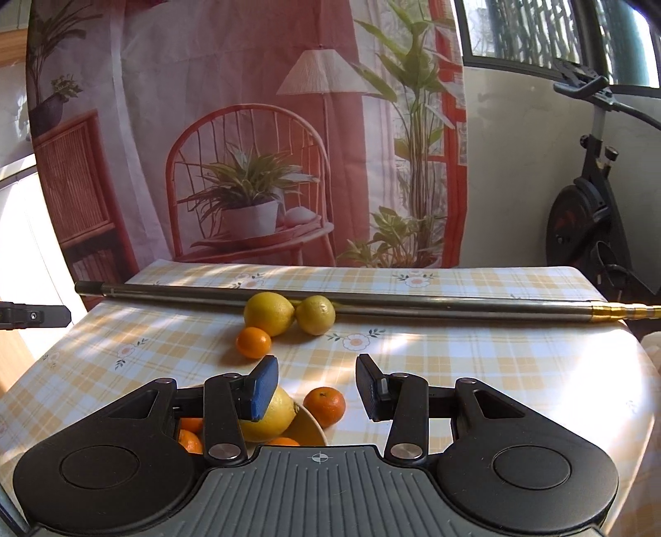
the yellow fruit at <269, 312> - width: 6.1 centimeters
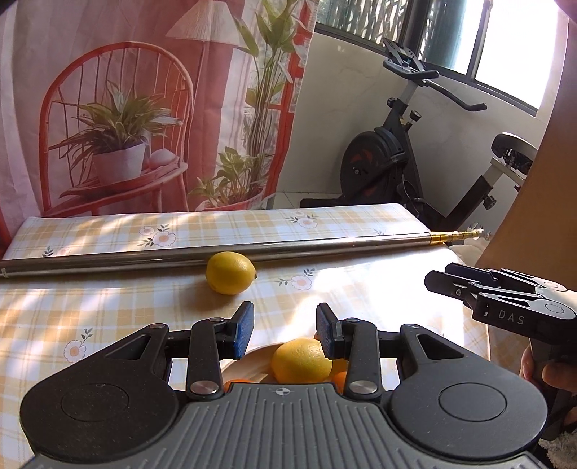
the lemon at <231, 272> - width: 6.1 centimeters
